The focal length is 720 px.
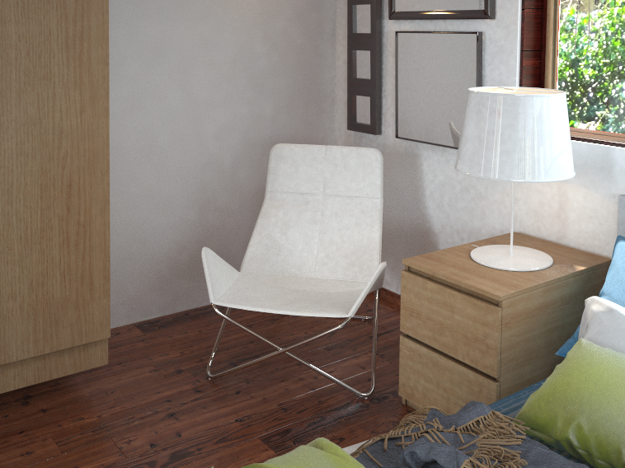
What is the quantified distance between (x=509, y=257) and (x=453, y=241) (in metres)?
0.69

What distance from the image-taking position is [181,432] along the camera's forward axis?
8.28 feet

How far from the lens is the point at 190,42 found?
317 cm

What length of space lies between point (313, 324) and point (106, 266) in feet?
3.58

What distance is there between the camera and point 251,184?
355 cm

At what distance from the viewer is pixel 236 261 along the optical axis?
360 centimetres

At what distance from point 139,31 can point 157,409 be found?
4.93ft

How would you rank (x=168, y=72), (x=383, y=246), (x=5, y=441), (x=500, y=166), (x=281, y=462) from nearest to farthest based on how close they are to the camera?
(x=281, y=462) → (x=500, y=166) → (x=5, y=441) → (x=168, y=72) → (x=383, y=246)

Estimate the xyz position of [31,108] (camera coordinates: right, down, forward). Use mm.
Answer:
(-893, -396, 2286)

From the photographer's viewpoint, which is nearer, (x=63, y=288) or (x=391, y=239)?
(x=63, y=288)

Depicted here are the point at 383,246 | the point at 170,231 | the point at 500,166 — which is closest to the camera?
the point at 500,166

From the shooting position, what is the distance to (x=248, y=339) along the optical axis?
3201 millimetres

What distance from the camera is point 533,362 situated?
93.7 inches

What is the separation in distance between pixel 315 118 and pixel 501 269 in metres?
1.55

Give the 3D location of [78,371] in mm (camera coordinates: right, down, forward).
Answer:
(-797, 453, 2649)

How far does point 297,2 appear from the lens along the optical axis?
136 inches

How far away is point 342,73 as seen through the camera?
3642 mm

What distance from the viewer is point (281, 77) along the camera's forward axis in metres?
3.50

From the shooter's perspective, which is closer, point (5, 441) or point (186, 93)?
point (5, 441)

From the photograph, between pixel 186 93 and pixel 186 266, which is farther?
pixel 186 266

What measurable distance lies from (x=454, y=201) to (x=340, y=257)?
1.85ft

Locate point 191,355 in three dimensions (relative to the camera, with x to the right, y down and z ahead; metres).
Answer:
(-0.48, 0.47, 3.05)

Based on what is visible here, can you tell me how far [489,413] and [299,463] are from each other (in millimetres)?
501
